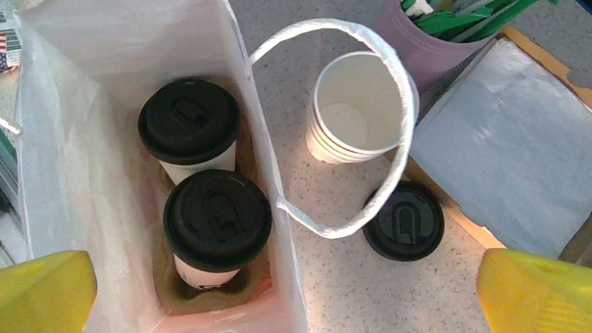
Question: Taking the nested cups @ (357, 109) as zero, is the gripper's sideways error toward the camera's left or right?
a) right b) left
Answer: b

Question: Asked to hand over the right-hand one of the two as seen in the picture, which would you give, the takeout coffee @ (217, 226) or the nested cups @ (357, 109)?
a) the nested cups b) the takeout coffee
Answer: a

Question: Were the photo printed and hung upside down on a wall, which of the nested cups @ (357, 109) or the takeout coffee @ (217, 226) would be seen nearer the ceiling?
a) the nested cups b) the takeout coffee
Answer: b

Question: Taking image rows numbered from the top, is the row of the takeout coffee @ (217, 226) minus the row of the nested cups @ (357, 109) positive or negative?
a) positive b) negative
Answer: a

